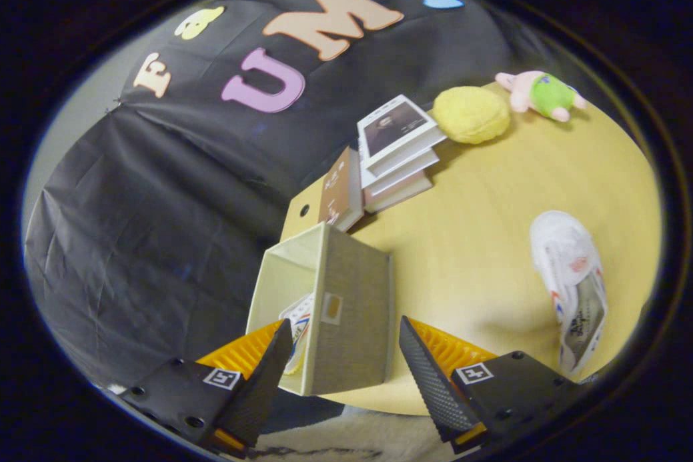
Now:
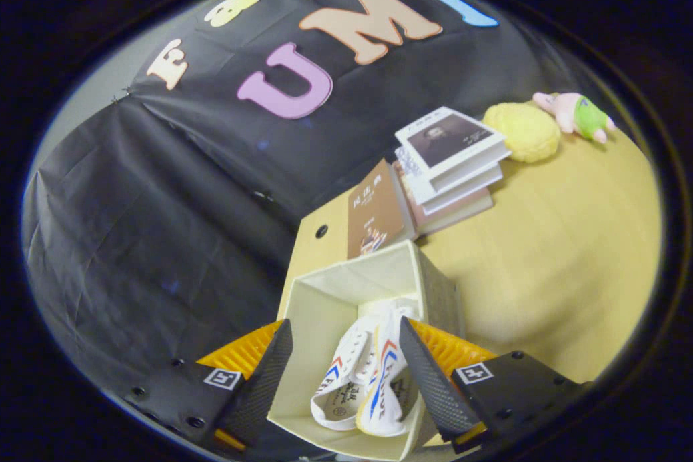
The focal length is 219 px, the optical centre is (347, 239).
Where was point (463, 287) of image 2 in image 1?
[397, 259]
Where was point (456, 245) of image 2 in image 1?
[396, 222]
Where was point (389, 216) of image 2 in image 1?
[343, 198]
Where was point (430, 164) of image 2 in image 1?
[372, 153]
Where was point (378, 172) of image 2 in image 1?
[342, 159]
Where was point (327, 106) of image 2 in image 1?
[303, 99]
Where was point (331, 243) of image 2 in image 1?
[308, 220]
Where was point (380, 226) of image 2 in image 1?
[336, 206]
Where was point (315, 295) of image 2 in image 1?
[282, 262]
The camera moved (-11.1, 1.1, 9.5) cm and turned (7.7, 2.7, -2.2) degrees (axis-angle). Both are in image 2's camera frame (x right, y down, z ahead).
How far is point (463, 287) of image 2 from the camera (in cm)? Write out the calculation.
In image 1: (397, 259)
Lens distortion: too large to triangulate
Depth by eye ≈ 30.0 cm
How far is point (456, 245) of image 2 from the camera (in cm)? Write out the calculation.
In image 1: (396, 222)
Lens distortion: too large to triangulate
Depth by eye ≈ 35.4 cm
